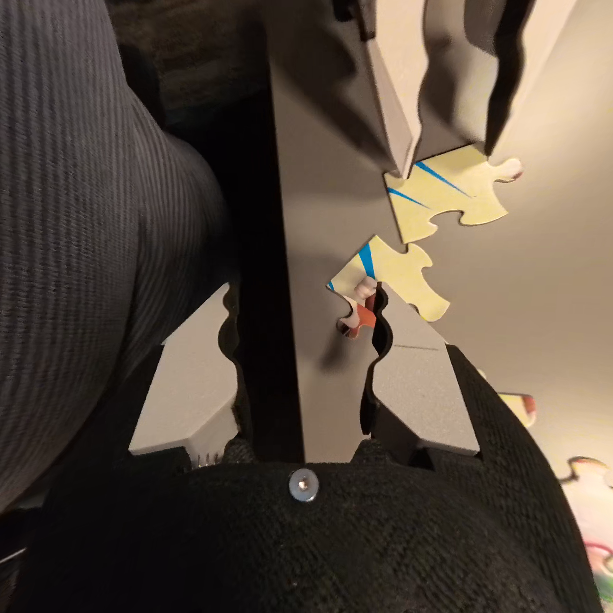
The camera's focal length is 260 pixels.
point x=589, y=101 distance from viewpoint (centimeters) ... 13.9
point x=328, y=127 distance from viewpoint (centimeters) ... 16.0
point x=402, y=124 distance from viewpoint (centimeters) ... 12.3
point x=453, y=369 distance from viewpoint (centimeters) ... 8.0
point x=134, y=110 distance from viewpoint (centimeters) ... 14.3
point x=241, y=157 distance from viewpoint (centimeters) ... 26.2
